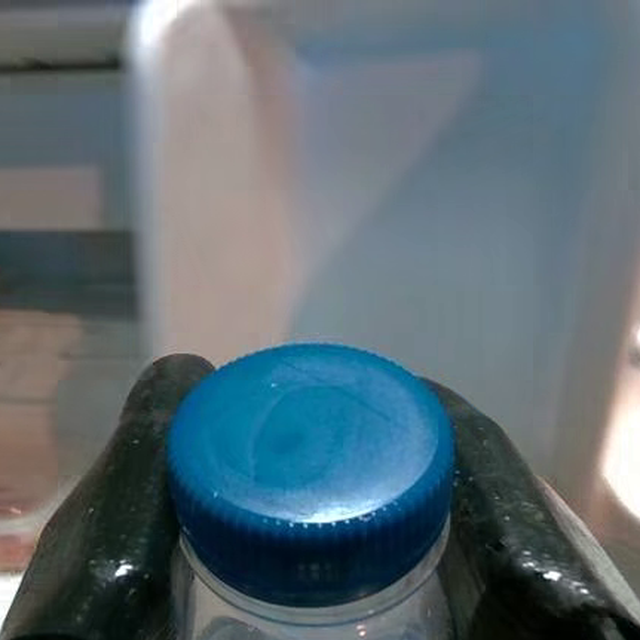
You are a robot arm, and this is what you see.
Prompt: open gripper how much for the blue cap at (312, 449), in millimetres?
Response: Close to 29 millimetres.

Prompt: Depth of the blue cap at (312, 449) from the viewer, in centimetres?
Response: Depth: 6.2 centimetres.

